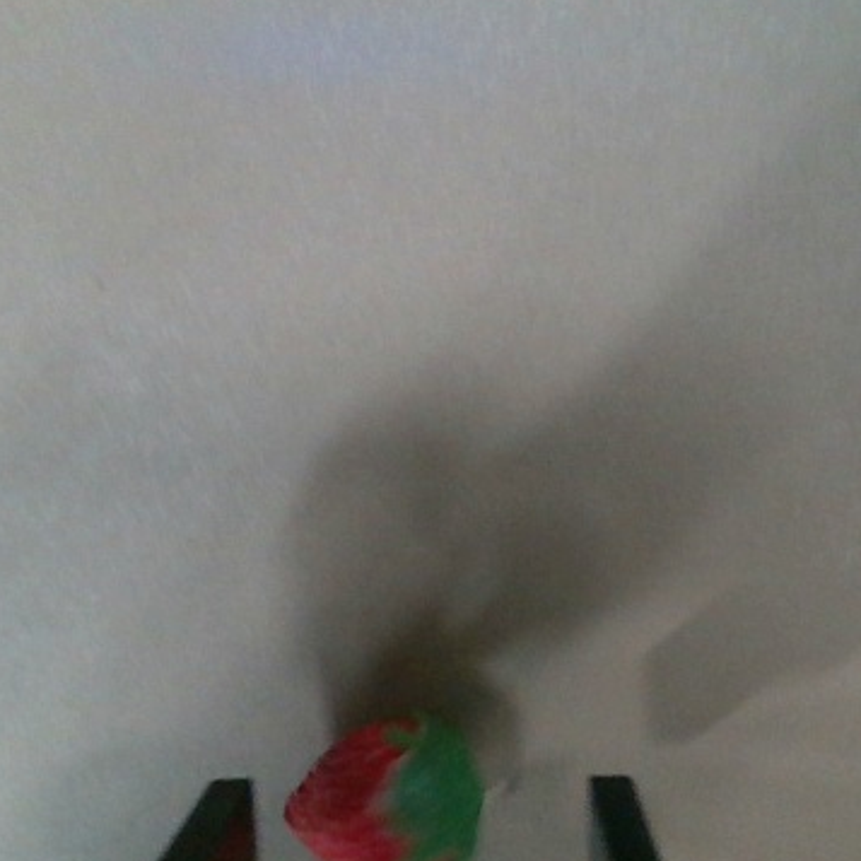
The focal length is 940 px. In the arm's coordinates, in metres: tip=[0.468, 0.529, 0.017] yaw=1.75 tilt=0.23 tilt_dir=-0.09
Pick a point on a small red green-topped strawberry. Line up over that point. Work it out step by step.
Small red green-topped strawberry: at (387, 804)
Where the gripper would land: (422, 813)
Offset right in the image ≈ -0.004 m
Offset up in the image ≈ 0.012 m
Image right, in the arm's axes = (cos(yaw), sin(yaw)) = (cos(1.75), sin(1.75)) = (-0.178, 0.984)
Image up, in the arm's axes = (-sin(yaw), cos(yaw)) = (-0.984, -0.178)
Move = offset right * image right + offset up * image up = -0.004 * (-0.178, 0.984) + 0.012 * (-0.984, -0.178) = (-0.011, -0.006) m
Goal = tip + move = (0.468, 0.529) + (-0.011, -0.006) = (0.457, 0.523) m
Length of the move = sqrt((-0.011)^2 + (-0.006)^2) = 0.013 m
Lined up to begin with (within 0.02 m)? 0.013 < 0.02, so yes
